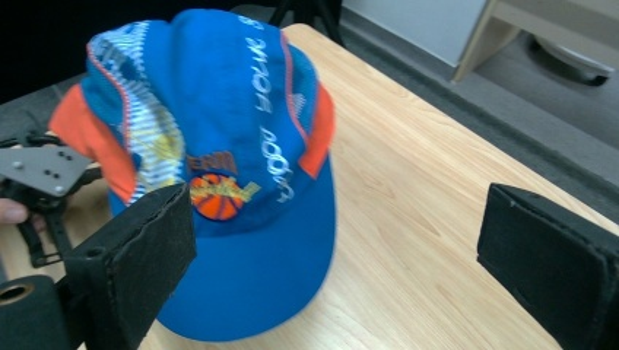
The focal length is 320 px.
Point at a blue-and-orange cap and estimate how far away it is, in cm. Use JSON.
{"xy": [199, 105], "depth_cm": 17.0}
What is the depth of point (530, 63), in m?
1.63
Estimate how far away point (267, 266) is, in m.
0.21
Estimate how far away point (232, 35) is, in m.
0.19
